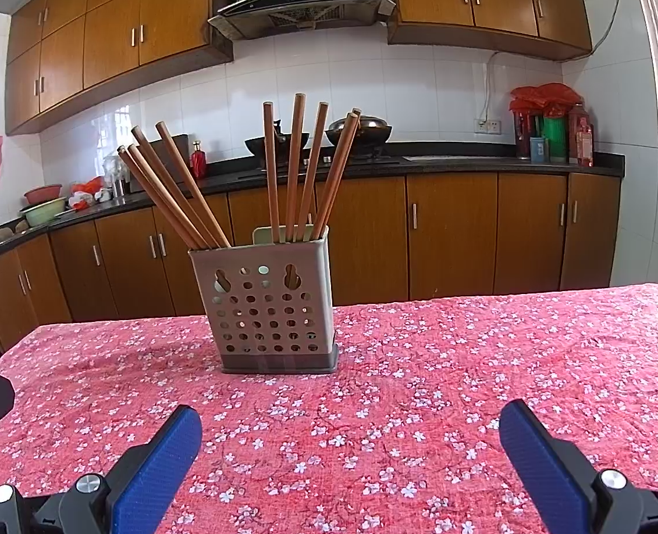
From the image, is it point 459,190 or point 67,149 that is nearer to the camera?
point 459,190

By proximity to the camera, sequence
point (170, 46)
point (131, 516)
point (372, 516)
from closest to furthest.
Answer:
point (131, 516) → point (372, 516) → point (170, 46)

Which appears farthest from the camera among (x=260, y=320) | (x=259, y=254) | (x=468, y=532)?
(x=260, y=320)

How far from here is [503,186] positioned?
139.5 centimetres

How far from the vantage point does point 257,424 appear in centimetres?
28.3

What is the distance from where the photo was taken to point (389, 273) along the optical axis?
61.11 inches

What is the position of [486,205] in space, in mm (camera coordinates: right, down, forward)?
(671, -275, 1428)

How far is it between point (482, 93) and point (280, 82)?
113.4 cm

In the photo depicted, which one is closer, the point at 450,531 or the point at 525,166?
the point at 450,531

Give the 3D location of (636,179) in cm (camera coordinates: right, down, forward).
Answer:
(145.2, -47.1, 121.3)

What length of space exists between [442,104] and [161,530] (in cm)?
210.1

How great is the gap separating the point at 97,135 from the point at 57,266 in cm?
92.6

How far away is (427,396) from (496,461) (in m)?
0.10

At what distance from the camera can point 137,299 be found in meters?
1.63

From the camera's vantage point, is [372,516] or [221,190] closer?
[372,516]

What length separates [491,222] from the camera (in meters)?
1.45

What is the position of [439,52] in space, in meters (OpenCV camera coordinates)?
(0.597, -1.242, 1.710)

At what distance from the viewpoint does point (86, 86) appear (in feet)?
4.84

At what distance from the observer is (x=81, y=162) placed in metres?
1.97

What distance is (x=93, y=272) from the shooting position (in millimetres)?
1591

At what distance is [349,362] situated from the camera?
1.212 feet

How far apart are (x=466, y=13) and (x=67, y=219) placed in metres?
2.27

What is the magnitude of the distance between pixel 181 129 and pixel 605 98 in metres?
2.38
